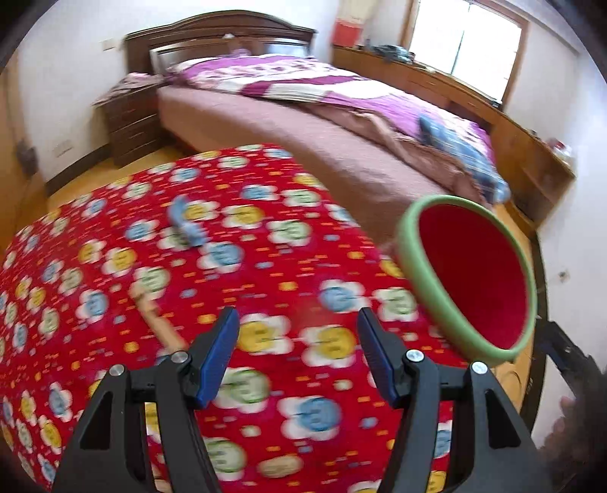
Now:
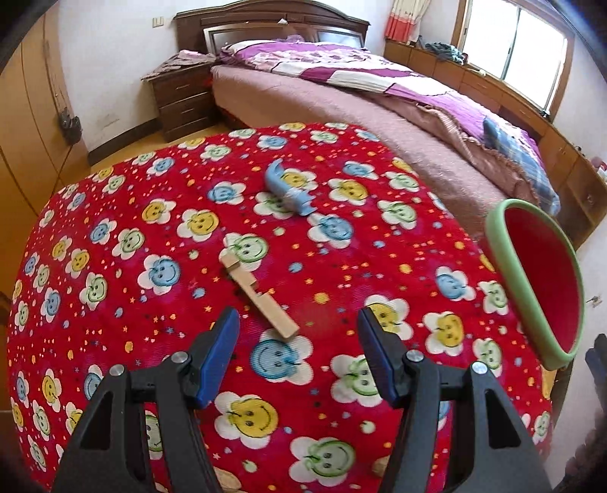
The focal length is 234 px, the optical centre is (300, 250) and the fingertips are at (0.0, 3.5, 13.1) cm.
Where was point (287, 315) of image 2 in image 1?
[175, 335]
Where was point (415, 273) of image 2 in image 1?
[300, 290]
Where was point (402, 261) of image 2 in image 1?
[287, 279]
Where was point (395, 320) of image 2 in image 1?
[271, 336]
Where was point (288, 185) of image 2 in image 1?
[183, 220]
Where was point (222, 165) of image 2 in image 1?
[141, 204]
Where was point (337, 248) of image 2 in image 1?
[225, 273]
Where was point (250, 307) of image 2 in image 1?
[152, 329]
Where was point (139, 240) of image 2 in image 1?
[78, 277]
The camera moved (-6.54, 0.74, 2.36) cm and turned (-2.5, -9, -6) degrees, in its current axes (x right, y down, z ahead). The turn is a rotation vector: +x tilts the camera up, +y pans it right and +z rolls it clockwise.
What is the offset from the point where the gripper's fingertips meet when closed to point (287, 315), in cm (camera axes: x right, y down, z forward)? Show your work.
Match in image 1: (175, 335)
Lens distortion: too large to triangulate
Depth ≈ 13.9 cm
Right of the camera = (x − centre x) × depth ÷ focal length = (287 − 300) × 13.9 ÷ 234 = -0.8 cm
Down from the camera = (y − centre y) × depth ÷ focal length = (315 − 250) × 13.9 ÷ 234 = 3.9 cm
From the fingertips = (right, down, depth) − fingertips = (-0.8, 3.9, 13.9) − (0.0, 3.5, 13.1) = (-0.8, 0.4, 0.8) cm
Would the fingertips close on that exact spot? maybe
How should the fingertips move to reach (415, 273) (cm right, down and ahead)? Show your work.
Match in image 1: (300, 290)
Lens distortion: too large to triangulate
Depth ≈ 17.0 cm
Right of the camera ≈ 9.2 cm
Down from the camera ≈ 1.9 cm
From the fingertips = (right, down, depth) − fingertips = (9.2, 1.9, 17.0) − (0.0, 3.5, 13.1) = (9.2, -1.6, 3.9) cm
Would the fingertips close on that exact spot? no
